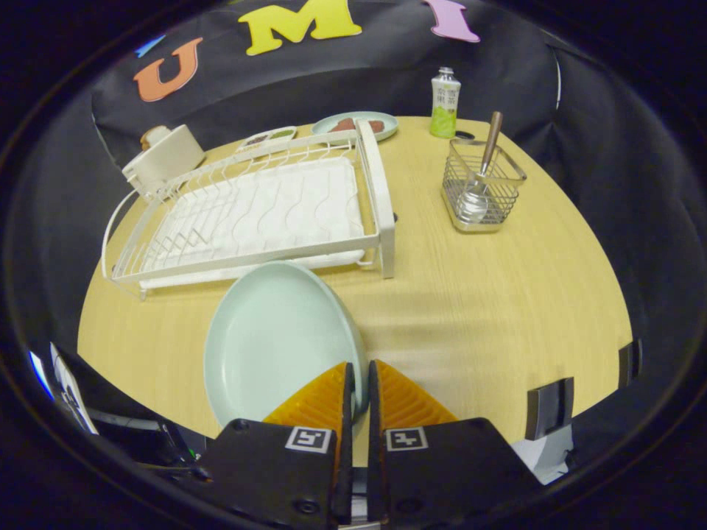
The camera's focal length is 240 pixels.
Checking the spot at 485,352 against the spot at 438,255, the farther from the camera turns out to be the spot at 438,255.
